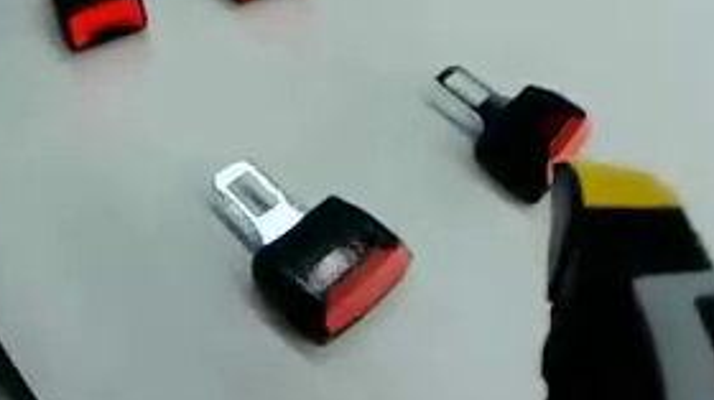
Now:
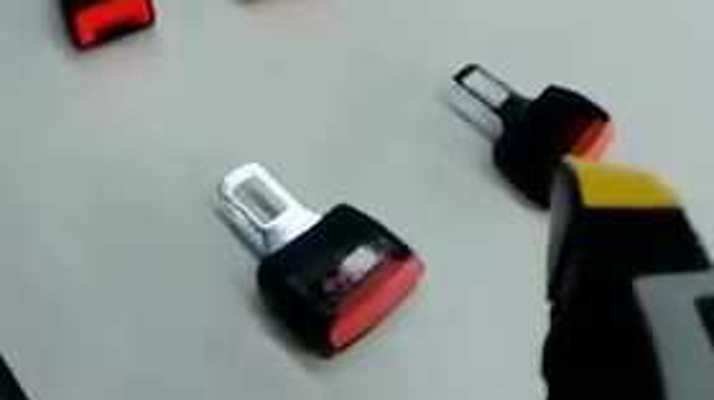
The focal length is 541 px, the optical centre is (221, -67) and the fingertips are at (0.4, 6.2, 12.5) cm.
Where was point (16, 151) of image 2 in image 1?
[13, 151]
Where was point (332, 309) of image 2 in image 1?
[325, 296]
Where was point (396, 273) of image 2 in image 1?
[386, 262]
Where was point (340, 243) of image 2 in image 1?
[331, 233]
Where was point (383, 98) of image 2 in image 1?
[367, 99]
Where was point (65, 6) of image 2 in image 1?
[58, 9]
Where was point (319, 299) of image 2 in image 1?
[313, 287]
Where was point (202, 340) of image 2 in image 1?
[200, 333]
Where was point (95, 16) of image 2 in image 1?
[89, 19]
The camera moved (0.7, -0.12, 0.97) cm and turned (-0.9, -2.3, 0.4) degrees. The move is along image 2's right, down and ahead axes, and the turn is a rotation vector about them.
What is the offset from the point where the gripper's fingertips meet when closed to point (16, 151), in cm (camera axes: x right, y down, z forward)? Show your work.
Same point in image 1: (13, 151)
Lens distortion: large, but it has little effect on this depth
Corrected for the turn = (13, 151) rotated by (0.9, 2.3, -0.4) degrees = (40, 139)
Shift in x = 40 - 16 = 24 px
Pixels from centre = 40 - 221 = -181 px
Depth = (focal length * move right - pixels from centre * move ahead) / shift = (541 * 0.7 - (-181) * 0.97) / 24 = (378.7 - (-175.57)) / 24 = 554.27 / 24 = 23.1 cm
Right of the camera: about -9.8 cm
Down from the camera: about 10.5 cm
From the fingertips = (right, down, depth) - fingertips = (-9.8, 10.5, 23.1) - (0.4, 6.2, 12.5) = (-10.2, 4.3, 10.6) cm
Would closing now pinch that exact spot? no
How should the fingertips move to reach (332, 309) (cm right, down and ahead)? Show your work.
Same point in image 1: (325, 296)
Lens distortion: too large to triangulate
Estimated depth: about 15.0 cm
Right of the camera: about 3.8 cm
Down from the camera: about 12.9 cm
From the fingertips = (right, down, depth) - fingertips = (3.8, 12.9, 15.0) - (0.4, 6.2, 12.5) = (3.4, 6.7, 2.5) cm
Would closing now pinch that exact spot? no
